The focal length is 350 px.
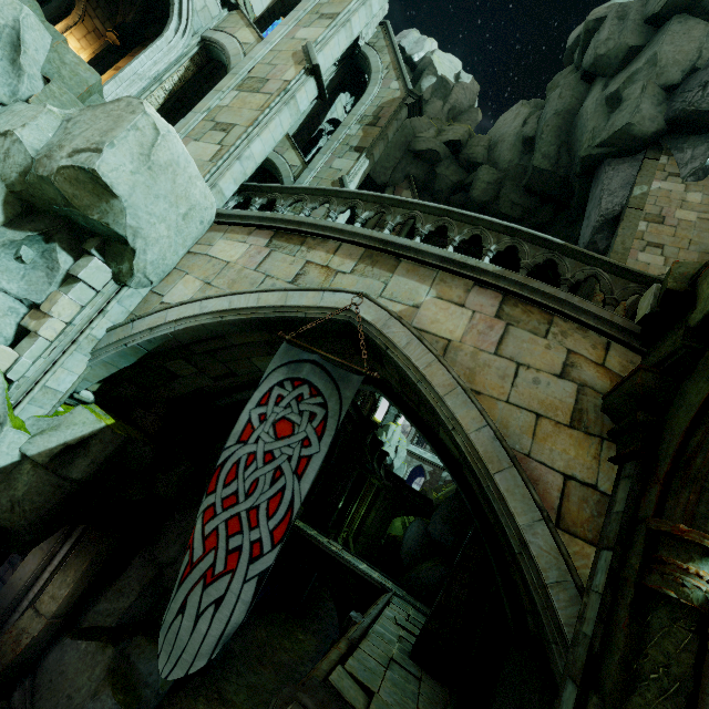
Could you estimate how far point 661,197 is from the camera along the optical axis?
11219mm

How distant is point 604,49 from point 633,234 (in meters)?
9.86

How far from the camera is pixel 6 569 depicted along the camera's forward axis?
10.6 m

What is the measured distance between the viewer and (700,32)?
1231 cm

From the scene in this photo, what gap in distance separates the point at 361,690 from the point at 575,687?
5.18m

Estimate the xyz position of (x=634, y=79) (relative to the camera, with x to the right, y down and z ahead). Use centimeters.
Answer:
(1035, -1019, 1312)

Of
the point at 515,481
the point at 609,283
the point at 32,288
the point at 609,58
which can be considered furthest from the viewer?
the point at 609,58

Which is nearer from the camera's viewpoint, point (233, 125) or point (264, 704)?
point (233, 125)

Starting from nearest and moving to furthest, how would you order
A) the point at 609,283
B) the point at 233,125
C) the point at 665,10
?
the point at 609,283, the point at 233,125, the point at 665,10

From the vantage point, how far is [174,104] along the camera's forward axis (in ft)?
40.8

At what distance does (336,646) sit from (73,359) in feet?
27.9

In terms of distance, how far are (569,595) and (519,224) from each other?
18256 mm

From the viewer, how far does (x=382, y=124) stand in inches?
581

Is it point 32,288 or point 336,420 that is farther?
point 32,288

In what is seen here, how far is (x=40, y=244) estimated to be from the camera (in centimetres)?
663

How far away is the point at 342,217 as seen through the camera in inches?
521

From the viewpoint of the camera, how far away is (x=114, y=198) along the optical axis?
614cm

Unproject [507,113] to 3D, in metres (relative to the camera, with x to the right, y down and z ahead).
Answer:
(9.55, -15.00, 22.06)

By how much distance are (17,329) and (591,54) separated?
22449 millimetres

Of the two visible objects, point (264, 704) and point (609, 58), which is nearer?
point (264, 704)

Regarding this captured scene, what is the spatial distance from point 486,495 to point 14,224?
9128 mm

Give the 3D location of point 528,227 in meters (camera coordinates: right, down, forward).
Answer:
(8.85, -6.44, 17.98)

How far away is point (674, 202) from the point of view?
11055mm
